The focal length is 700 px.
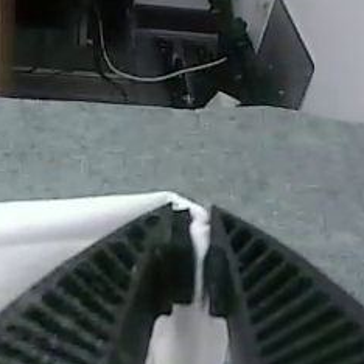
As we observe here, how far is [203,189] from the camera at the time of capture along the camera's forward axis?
556mm

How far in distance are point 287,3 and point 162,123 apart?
94.3cm

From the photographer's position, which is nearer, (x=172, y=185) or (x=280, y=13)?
(x=172, y=185)

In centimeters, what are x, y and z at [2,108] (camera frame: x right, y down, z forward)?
(-14.8, -6.1, 59.1)

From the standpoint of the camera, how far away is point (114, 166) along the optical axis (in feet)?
1.839

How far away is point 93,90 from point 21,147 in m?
1.234

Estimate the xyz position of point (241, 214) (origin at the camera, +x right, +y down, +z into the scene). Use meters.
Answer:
(0.046, 0.024, 0.543)

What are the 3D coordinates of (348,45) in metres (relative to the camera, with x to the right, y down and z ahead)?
(0.277, -0.224, 1.139)

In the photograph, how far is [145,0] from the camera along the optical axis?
1938mm

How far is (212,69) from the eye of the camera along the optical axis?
5.690 feet

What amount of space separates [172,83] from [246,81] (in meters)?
0.231

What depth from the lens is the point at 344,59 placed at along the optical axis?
1162mm

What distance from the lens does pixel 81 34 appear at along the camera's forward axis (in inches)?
75.59

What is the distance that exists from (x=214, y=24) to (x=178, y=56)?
159 mm

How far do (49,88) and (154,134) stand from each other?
122.8cm

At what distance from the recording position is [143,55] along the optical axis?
1.864 meters

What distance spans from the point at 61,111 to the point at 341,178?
0.789ft

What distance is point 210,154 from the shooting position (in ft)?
1.913

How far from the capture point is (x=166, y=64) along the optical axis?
183.9 cm
